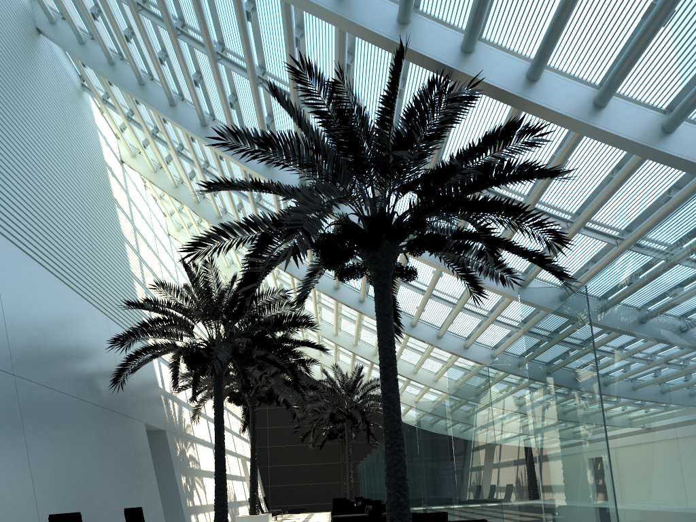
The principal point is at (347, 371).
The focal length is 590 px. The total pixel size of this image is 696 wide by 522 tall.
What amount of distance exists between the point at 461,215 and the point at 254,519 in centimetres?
1359

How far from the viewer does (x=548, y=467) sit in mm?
4118

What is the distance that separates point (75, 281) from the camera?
1277cm

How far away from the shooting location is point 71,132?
15513 mm

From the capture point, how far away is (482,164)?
7.77 m

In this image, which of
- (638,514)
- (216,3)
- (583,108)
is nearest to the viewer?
(638,514)

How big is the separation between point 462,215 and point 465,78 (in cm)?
248

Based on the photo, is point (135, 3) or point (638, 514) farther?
point (135, 3)

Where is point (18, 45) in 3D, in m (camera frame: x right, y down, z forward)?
(-7.30, -7.20, 13.11)

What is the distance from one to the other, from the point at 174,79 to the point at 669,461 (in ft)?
47.1

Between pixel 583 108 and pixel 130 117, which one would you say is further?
pixel 130 117

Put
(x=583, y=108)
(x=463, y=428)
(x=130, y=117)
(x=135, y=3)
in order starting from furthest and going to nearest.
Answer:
1. (x=130, y=117)
2. (x=135, y=3)
3. (x=583, y=108)
4. (x=463, y=428)

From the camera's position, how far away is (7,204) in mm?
10298

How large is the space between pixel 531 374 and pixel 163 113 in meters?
13.4

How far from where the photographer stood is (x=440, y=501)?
9627 millimetres

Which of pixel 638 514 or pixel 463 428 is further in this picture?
pixel 463 428

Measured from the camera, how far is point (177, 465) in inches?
677

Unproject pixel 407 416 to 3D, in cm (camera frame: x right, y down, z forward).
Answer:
(378, 290, 3764)

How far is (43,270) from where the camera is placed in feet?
36.6

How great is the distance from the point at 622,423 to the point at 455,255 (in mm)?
5732

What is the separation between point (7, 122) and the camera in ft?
37.2

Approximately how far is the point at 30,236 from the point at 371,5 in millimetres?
7283

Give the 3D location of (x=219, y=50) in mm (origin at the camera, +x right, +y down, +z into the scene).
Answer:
(-2484, -6217, 11489)
